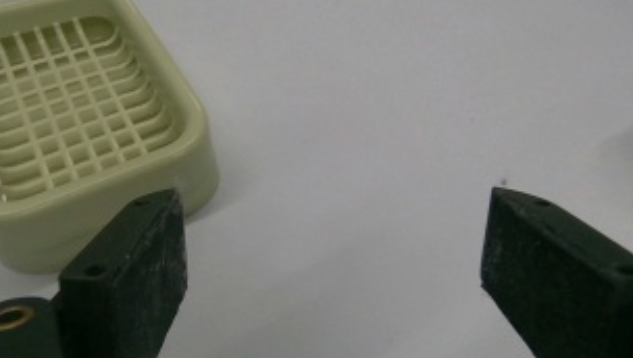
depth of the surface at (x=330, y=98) ~0.223 m.
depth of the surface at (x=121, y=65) ~0.197 m.
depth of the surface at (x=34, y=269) ~0.149 m.
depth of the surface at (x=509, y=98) ~0.237 m.
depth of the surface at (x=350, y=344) ~0.149 m.
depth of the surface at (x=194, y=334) ~0.146 m.
